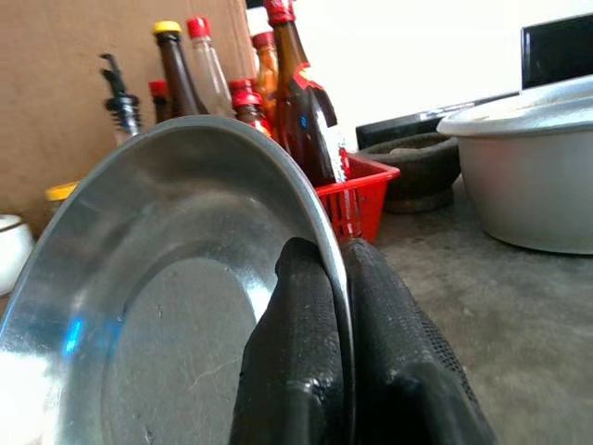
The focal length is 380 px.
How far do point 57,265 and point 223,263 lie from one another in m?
0.09

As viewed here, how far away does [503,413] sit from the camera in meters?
0.18

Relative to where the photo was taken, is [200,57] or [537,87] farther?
[537,87]

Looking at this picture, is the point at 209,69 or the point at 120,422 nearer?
the point at 120,422

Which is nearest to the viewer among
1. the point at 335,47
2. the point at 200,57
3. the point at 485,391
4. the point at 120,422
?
the point at 120,422

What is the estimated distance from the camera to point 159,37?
37.7cm

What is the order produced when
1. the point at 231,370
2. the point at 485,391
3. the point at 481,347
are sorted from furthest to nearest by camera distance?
the point at 481,347 > the point at 485,391 > the point at 231,370

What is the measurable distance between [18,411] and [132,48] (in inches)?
19.23

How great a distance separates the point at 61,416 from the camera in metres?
0.16

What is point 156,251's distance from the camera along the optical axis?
17.3 cm

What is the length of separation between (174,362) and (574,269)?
0.966 feet

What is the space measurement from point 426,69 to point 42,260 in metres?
0.58

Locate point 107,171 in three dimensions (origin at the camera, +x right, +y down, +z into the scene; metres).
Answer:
(-0.080, -0.019, 0.159)

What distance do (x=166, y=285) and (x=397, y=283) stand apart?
11.8cm

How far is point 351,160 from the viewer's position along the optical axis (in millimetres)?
463

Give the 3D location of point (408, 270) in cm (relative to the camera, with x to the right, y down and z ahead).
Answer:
(10.1, 4.7, 33.9)

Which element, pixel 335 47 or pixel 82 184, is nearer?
pixel 82 184

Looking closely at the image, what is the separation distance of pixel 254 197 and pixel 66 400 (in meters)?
0.12

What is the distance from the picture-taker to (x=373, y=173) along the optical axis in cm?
39.9

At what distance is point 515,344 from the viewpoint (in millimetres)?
219

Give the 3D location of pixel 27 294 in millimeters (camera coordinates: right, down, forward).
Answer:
(-120, 34, 166)

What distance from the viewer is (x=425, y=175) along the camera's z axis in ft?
1.50

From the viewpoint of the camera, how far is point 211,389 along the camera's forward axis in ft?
0.42
